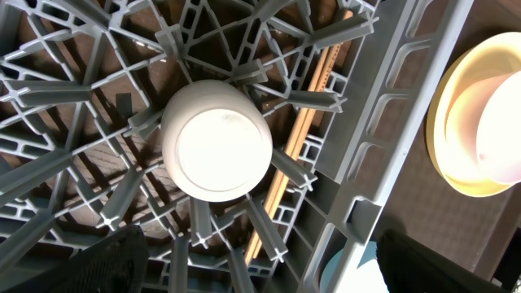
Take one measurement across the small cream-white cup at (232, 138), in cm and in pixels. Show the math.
Actual size ≈ 5.5 cm
Edge pixels: (162, 145), (271, 135)
Size in pixels = √((271 − 162)² + (145 − 135)²) = 109 px
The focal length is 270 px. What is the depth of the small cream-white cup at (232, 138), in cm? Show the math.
Depth = focal length × actual size / size in pixels = 270 × 5.5 / 109 = 13.6 cm
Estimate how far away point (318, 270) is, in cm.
22.4
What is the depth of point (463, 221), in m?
0.344
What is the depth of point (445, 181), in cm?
32.0
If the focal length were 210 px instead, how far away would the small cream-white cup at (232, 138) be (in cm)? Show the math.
Depth = focal length × actual size / size in pixels = 210 × 5.5 / 109 = 10.6 cm
